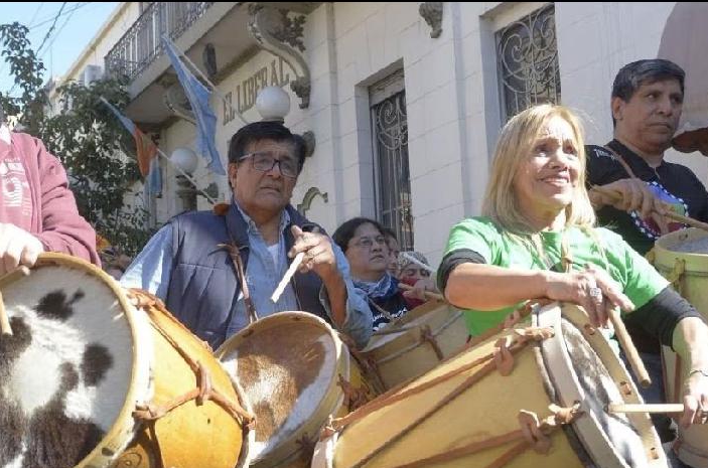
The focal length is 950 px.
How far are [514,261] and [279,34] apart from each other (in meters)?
7.98

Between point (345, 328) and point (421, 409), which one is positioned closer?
point (421, 409)

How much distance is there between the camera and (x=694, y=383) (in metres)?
2.11

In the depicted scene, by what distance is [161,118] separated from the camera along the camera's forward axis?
1414 centimetres

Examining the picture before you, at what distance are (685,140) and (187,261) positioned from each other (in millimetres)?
2237

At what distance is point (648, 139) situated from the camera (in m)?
3.19

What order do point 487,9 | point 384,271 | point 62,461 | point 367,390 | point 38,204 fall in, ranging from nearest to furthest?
point 62,461, point 38,204, point 367,390, point 384,271, point 487,9

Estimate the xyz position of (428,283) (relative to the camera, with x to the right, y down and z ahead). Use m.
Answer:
(0.35, 0.23, 4.51)

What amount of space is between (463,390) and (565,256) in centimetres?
40

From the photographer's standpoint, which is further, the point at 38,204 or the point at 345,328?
the point at 345,328

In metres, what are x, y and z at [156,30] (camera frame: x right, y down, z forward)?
(-2.80, -2.88, 13.54)

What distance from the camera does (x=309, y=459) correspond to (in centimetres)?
259

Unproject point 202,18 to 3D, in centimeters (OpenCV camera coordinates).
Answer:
(-171, -245, 1084)

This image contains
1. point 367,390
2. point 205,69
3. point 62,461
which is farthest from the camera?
point 205,69

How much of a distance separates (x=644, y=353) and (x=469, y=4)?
5204 millimetres

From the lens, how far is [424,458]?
6.71ft

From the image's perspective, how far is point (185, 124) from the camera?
13570 mm

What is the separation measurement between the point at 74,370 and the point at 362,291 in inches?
99.1

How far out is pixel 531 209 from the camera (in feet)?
7.86

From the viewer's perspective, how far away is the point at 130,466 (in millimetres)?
1927

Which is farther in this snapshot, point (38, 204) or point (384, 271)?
point (384, 271)

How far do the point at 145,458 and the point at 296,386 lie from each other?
2.88 ft

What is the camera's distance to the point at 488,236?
7.54 feet
